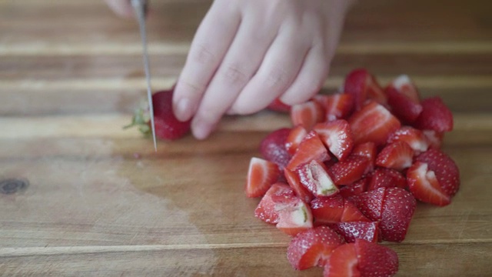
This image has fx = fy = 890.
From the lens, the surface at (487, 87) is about 56.1cm away.
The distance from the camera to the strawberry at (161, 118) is 50.3cm.
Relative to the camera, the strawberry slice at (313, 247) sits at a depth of 42.9cm.
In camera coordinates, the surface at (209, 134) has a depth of 51.6cm.
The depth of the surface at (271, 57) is 48.5cm.
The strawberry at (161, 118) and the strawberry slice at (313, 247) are 12.6cm apart.
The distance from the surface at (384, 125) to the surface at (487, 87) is 10.8cm.
